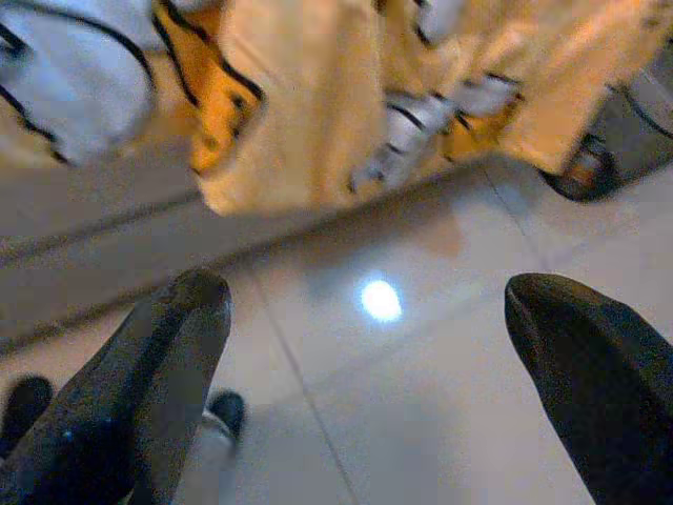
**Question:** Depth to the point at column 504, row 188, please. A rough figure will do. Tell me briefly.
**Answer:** Roughly 887 mm from the viewpoint.

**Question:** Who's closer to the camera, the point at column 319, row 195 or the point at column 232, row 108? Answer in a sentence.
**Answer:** The point at column 232, row 108 is nearer the lens.

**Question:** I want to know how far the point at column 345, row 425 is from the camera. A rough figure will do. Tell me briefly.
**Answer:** About 692 mm from the camera.

